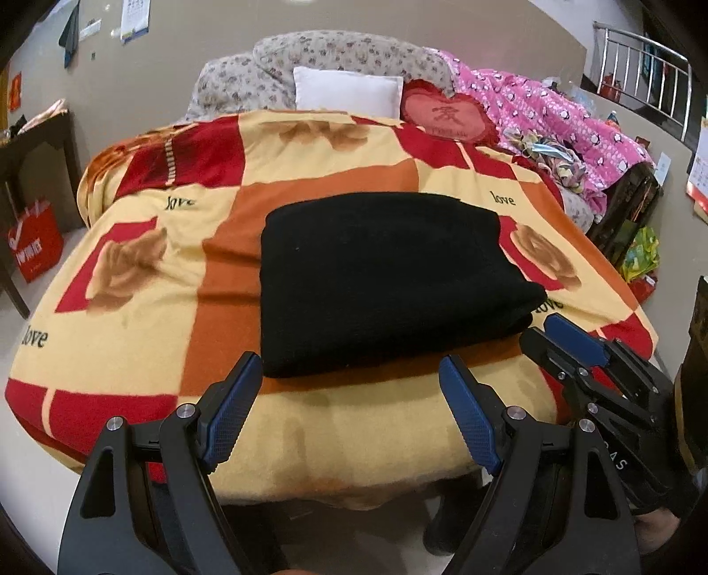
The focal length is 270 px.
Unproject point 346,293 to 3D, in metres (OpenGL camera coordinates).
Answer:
(-0.002, -0.002, -0.153)

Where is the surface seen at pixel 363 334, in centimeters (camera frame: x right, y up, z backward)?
(0.6, -2.3, -13.9)

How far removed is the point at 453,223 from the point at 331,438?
177 millimetres

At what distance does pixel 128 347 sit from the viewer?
14.5 centimetres

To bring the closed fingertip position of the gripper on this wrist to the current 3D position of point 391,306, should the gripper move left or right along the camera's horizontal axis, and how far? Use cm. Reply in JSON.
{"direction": "right", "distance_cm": 2.3}

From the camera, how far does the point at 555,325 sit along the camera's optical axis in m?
0.158

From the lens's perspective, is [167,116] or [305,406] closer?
[305,406]

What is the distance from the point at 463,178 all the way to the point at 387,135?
0.144 meters

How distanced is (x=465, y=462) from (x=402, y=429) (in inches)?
1.80

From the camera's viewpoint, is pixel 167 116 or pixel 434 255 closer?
pixel 434 255

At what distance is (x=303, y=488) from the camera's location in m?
0.110

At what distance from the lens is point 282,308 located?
0.150 metres

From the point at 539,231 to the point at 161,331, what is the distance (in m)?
0.497

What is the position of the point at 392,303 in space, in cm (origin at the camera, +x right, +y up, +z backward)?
(2.3, -0.8, -14.9)

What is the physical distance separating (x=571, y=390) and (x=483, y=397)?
0.267ft

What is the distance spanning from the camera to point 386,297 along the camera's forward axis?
0.152 meters

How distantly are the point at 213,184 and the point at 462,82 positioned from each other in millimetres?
1192

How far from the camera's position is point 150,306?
17.4 cm

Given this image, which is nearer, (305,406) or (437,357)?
(305,406)

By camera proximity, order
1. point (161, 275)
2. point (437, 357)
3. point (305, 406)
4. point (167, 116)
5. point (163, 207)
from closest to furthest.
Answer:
1. point (305, 406)
2. point (437, 357)
3. point (161, 275)
4. point (163, 207)
5. point (167, 116)

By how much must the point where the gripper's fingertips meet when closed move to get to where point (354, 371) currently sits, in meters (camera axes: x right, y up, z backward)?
(0.003, -0.016, -0.032)

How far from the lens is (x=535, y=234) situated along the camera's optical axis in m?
0.344

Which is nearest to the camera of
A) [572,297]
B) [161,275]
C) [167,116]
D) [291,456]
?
[291,456]

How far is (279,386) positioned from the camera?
5.88 inches

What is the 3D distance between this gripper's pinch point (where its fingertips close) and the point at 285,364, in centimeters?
3.5

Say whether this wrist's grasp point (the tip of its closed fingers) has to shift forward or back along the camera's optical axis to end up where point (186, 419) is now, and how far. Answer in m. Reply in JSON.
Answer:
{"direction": "back", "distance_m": 0.065}

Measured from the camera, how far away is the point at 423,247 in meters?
0.179
